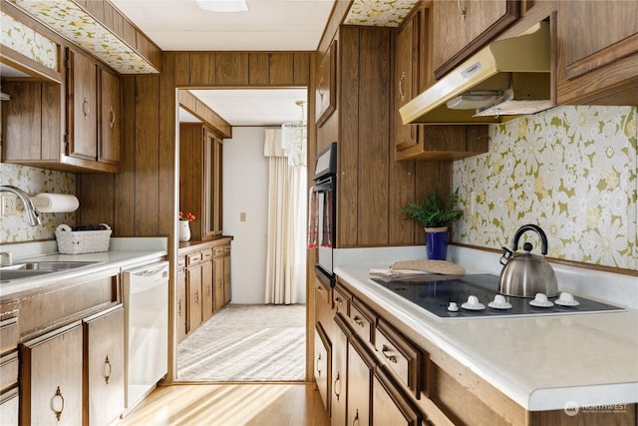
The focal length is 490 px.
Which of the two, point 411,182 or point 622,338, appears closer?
point 622,338

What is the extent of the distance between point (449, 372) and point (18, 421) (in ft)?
5.44

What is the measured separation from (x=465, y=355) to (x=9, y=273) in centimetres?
233

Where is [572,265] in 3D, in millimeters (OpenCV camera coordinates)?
(852, 177, 1659)

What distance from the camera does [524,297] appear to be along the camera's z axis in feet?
4.99

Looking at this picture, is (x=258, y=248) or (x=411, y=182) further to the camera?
(x=258, y=248)

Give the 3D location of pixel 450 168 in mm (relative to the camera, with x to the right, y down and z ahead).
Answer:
(720, -246, 2711)

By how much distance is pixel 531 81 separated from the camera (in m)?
1.51

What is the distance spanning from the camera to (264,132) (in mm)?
6488

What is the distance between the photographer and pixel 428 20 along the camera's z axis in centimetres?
221

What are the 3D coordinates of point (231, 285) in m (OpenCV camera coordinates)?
(-1.15, 0.96, 6.50)

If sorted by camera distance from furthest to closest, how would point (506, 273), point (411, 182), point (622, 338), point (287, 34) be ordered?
1. point (287, 34)
2. point (411, 182)
3. point (506, 273)
4. point (622, 338)

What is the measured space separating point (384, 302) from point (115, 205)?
102 inches

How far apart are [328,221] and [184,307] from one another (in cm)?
243

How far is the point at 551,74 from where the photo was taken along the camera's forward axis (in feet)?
3.82

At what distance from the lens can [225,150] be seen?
21.3 feet

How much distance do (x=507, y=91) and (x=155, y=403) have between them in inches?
108

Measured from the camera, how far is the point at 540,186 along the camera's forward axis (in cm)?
188

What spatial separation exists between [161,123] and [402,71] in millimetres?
1827

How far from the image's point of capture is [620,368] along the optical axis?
853 millimetres

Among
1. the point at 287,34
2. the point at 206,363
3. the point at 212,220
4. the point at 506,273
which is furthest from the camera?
the point at 212,220

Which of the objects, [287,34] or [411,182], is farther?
[287,34]

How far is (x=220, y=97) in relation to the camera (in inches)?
189
